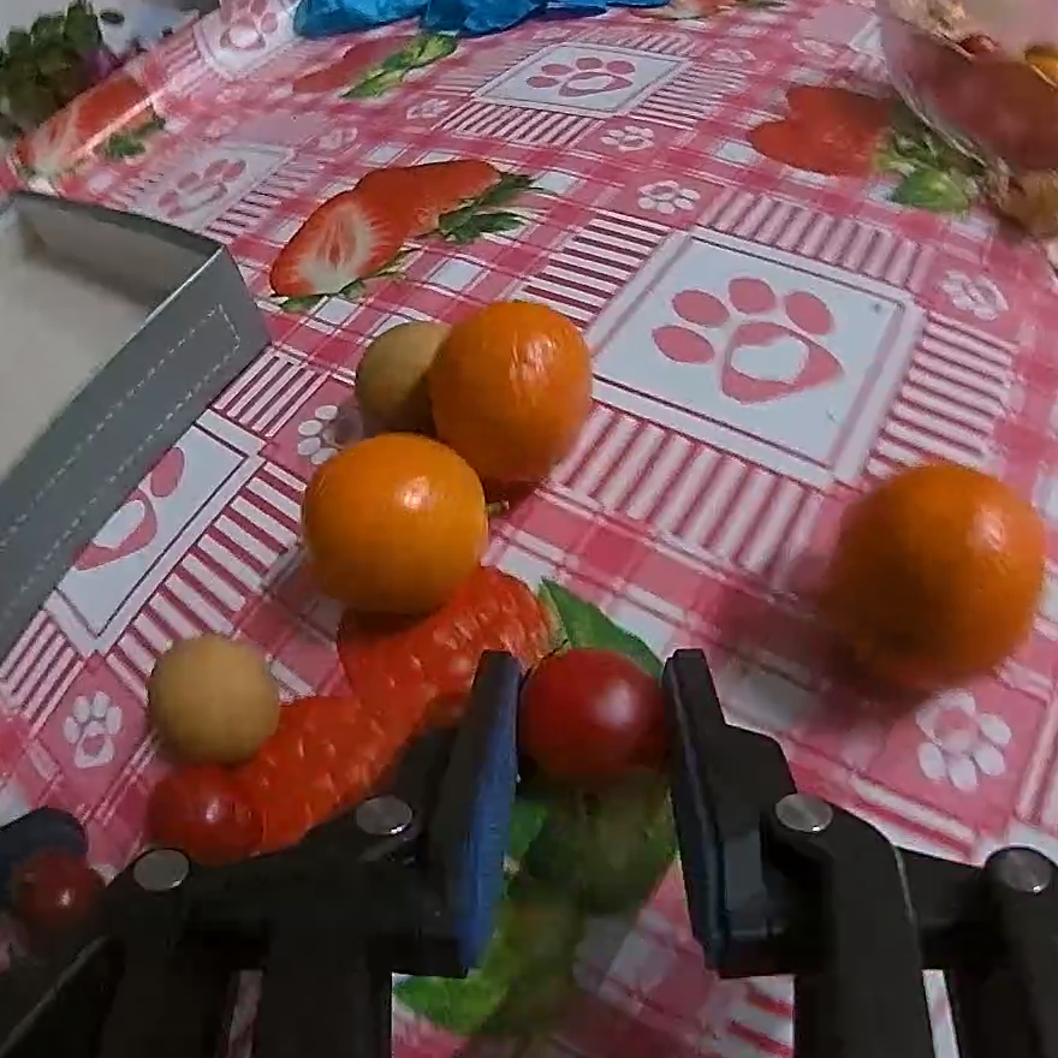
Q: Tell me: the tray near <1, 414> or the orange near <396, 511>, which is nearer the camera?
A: The orange is the nearer one.
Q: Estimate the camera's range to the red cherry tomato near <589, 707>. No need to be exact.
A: 0.11m or so.
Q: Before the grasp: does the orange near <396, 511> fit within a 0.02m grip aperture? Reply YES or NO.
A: NO
